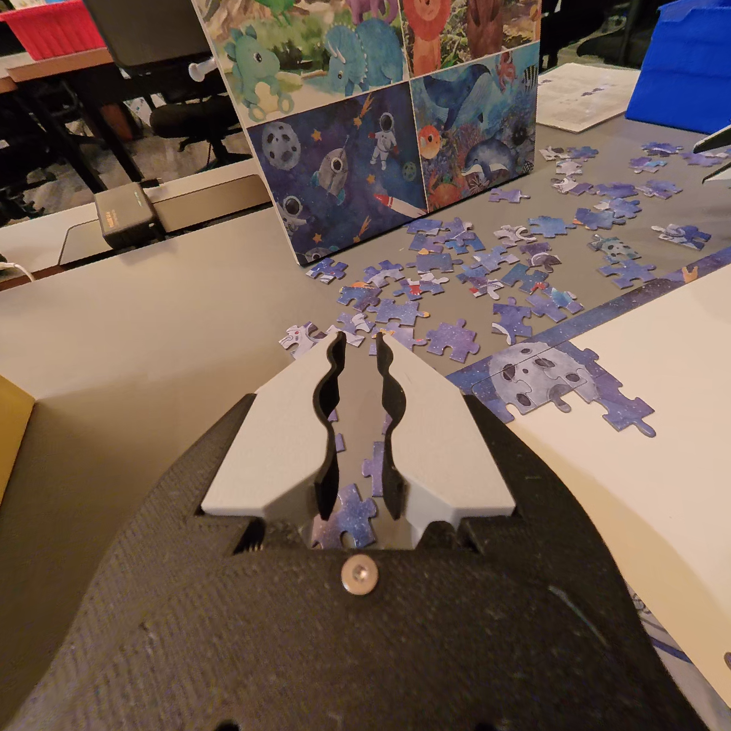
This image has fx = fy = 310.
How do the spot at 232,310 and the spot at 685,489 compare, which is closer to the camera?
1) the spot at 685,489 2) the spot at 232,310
1)
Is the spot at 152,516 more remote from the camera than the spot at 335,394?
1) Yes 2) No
2)
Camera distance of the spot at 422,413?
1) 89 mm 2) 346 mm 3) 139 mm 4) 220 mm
1)
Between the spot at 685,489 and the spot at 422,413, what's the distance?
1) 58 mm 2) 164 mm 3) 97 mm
2)
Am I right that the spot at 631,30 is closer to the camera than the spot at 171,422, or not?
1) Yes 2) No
2)
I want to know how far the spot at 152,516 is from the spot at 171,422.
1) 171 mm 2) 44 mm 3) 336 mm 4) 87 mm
1)
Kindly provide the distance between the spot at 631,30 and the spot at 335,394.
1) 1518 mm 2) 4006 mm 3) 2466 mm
3)
